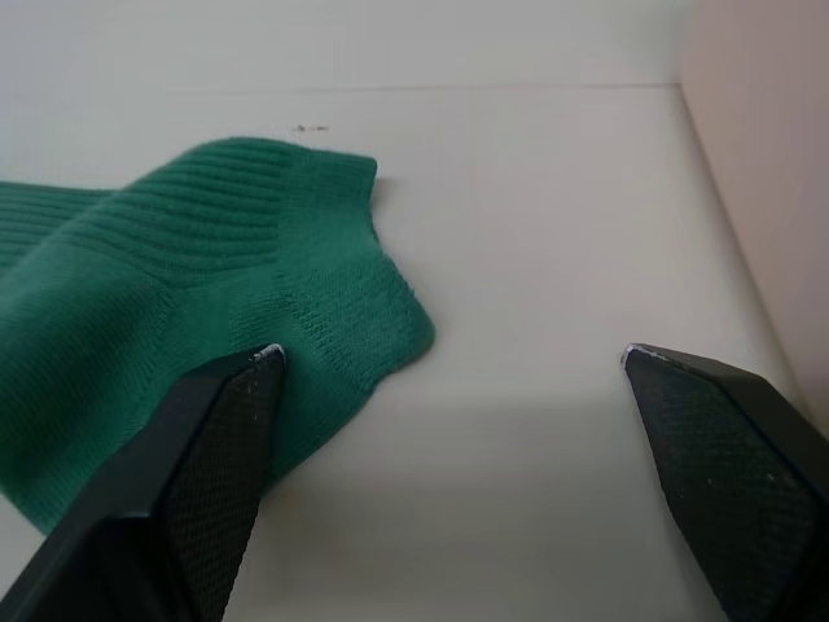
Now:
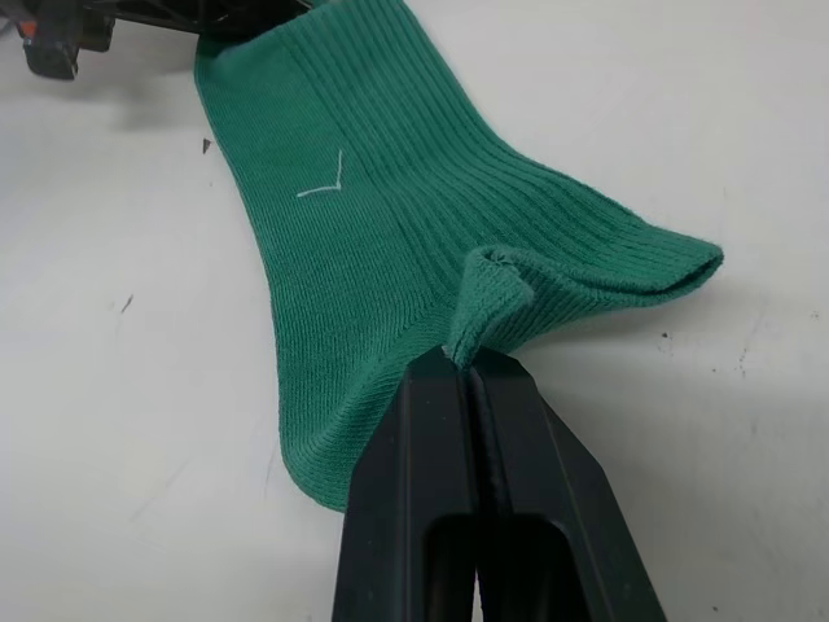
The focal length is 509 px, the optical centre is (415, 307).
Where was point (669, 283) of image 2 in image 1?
moved
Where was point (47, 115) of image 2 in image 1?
out of view
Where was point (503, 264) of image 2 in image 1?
moved
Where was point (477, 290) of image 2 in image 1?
moved
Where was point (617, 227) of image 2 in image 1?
moved
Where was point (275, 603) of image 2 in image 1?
out of view
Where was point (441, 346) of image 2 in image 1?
moved
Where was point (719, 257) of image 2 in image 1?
moved
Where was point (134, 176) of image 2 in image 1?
out of view
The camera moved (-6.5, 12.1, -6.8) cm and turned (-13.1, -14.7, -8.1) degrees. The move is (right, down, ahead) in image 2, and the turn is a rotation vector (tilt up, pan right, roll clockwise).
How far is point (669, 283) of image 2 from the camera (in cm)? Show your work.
Same point in image 1: it moved, so can't triangulate
Estimated depth ~ 10.9 cm
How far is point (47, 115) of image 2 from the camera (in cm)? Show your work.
Same point in image 1: out of view, so can't triangulate
Estimated depth ~ 19.9 cm
